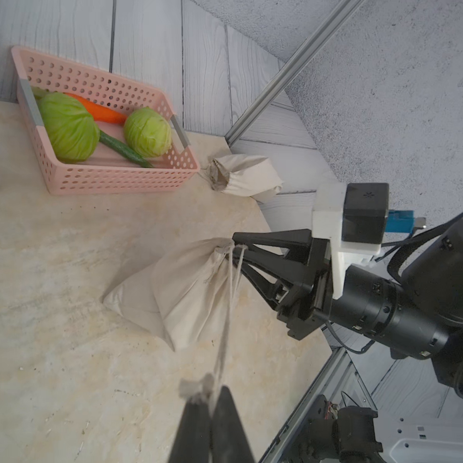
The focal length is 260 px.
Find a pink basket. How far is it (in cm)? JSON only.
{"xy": [106, 174], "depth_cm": 41.5}
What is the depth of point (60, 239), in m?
0.393
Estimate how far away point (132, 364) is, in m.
0.386
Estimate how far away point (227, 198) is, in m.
0.718
